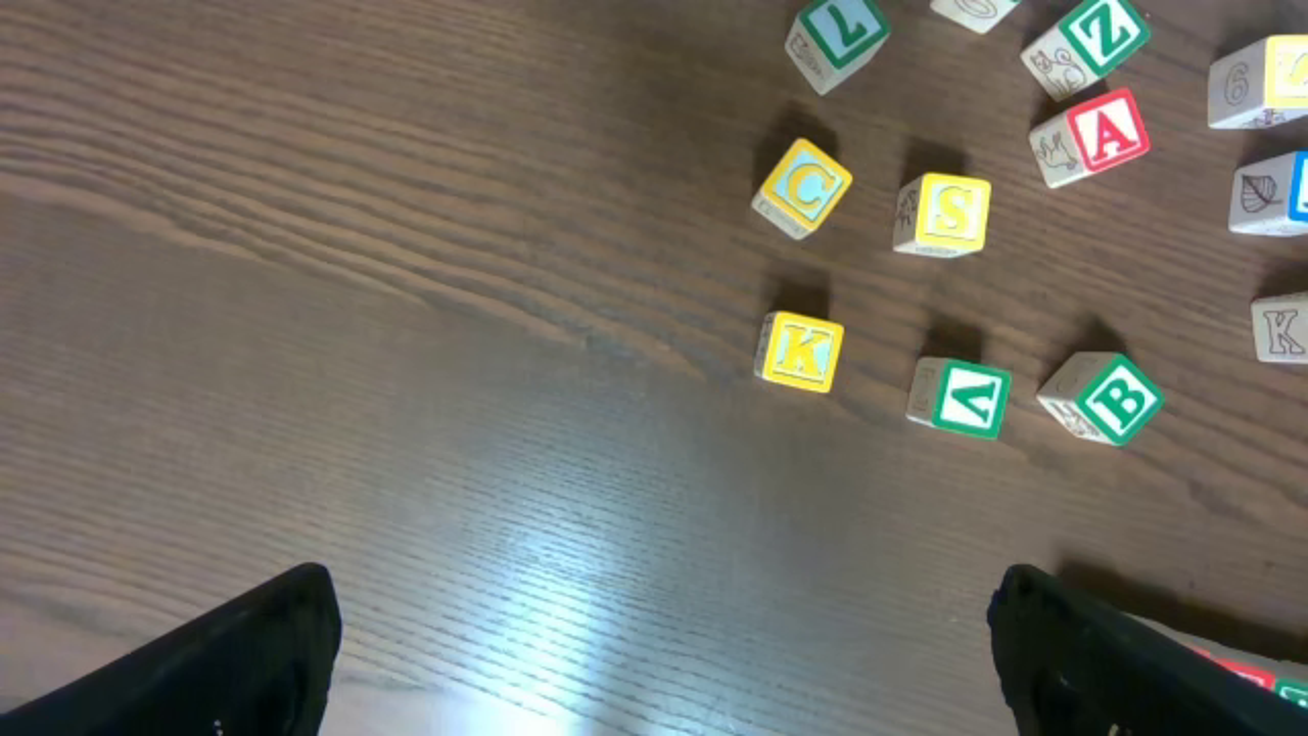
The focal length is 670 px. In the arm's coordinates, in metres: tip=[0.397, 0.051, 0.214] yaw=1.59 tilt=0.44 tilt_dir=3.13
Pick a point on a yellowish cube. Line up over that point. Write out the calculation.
Yellowish cube: at (798, 356)
Spot straight below the gripper: (649, 431)
Error right in the picture ≈ 0.063 m
Error up in the picture ≈ 0.037 m
Picture right, in the arm's axes = (cos(yaw), sin(yaw)) = (cos(1.59), sin(1.59)) = (-0.019, 1.000)
Picture up, in the arm's axes = (-sin(yaw), cos(yaw)) = (-1.000, -0.019)
Move = error right × picture right + error up × picture up = 0.063 × (-0.019, 1.000) + 0.037 × (-1.000, -0.019) = (-0.038, 0.062) m
New position = tip + move = (0.397, 0.051) + (-0.038, 0.062) = (0.359, 0.113) m
Length of the move = √((-0.038)² + 0.062²) = 0.073 m
Lined up to begin with (within 0.02 m)? 0.073 ≥ 0.02, so no
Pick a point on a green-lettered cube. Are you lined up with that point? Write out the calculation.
Green-lettered cube: at (961, 389)
Spot straight below the gripper: (649, 431)
Error right in the picture ≈ 0.134 m
Error up in the picture ≈ 0.023 m
Picture right, in the arm's axes = (cos(yaw), sin(yaw)) = (cos(1.59), sin(1.59)) = (-0.019, 1.000)
Picture up, in the arm's axes = (-sin(yaw), cos(yaw)) = (-1.000, -0.019)
Move = error right × picture right + error up × picture up = 0.134 × (-0.019, 1.000) + 0.023 × (-1.000, -0.019) = (-0.026, 0.134) m
New position = tip + move = (0.397, 0.051) + (-0.026, 0.134) = (0.371, 0.185) m
Length of the move = √((-0.026)² + 0.134²) = 0.136 m
Lined up (within 0.02 m)? 0.136 ≥ 0.02, so no
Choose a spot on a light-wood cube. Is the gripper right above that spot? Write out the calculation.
Light-wood cube: at (1100, 397)
Spot straight below the gripper: (649, 431)
Error right in the picture ≈ 0.195 m
Error up in the picture ≈ 0.020 m
Picture right, in the arm's axes = (cos(yaw), sin(yaw)) = (cos(1.59), sin(1.59)) = (-0.019, 1.000)
Picture up, in the arm's axes = (-sin(yaw), cos(yaw)) = (-1.000, -0.019)
Move = error right × picture right + error up × picture up = 0.195 × (-0.019, 1.000) + 0.020 × (-1.000, -0.019) = (-0.024, 0.195) m
New position = tip + move = (0.397, 0.051) + (-0.024, 0.195) = (0.373, 0.246) m
Length of the move = √((-0.024)² + 0.195²) = 0.196 m
Lined up (within 0.02 m)? 0.196 ≥ 0.02, so no
